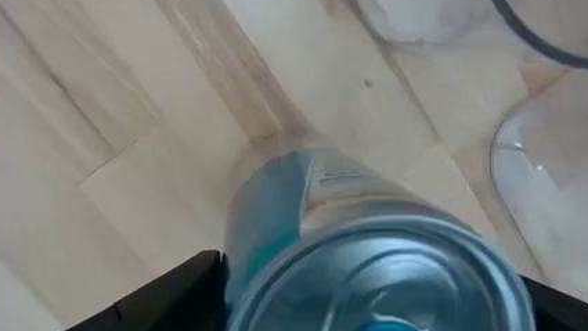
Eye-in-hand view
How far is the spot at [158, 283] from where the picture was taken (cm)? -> Roughly 8.3 cm
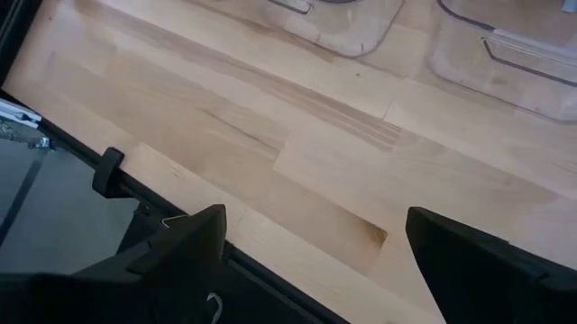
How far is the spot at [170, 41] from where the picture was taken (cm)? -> Roughly 36.8 cm
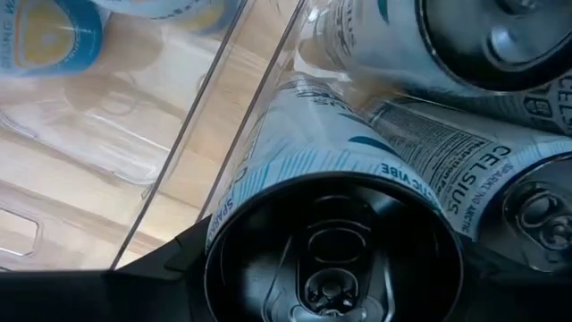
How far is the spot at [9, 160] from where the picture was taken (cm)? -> Roughly 24.0 cm
